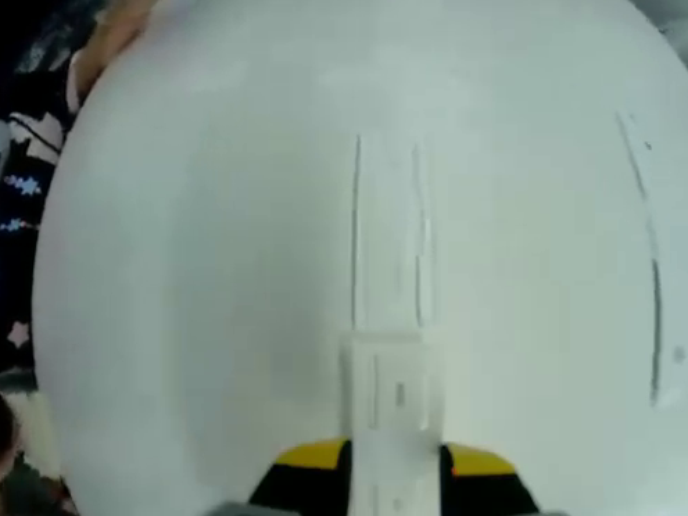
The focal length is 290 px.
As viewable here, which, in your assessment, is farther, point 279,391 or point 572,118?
point 572,118

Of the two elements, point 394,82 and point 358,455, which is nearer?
point 358,455

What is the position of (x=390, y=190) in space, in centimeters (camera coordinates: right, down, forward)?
(2.3, -3.5, 14.6)

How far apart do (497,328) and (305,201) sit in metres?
0.117

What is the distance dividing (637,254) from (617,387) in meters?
0.100

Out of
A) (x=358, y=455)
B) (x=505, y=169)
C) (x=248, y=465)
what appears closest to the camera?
(x=358, y=455)

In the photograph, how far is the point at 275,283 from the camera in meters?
0.140

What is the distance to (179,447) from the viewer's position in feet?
0.416

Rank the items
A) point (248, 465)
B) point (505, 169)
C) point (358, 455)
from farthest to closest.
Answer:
point (505, 169) → point (248, 465) → point (358, 455)

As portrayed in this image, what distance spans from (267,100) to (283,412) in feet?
0.592

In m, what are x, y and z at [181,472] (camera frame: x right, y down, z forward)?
(-0.109, 0.123, 0.123)

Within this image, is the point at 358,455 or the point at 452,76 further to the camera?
the point at 452,76

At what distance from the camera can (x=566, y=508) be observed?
99 mm

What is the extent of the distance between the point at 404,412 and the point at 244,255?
106 mm

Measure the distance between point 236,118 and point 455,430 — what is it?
0.723ft

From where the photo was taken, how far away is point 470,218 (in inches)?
5.56

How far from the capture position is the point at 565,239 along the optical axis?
137mm

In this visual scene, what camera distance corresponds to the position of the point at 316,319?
136 millimetres

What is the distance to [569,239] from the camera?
0.136 meters

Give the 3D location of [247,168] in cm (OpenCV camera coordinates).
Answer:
(-5.5, -5.1, 15.4)

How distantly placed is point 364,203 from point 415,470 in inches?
4.96

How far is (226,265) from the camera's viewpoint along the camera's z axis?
14.4 centimetres

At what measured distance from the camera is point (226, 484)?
12.1cm
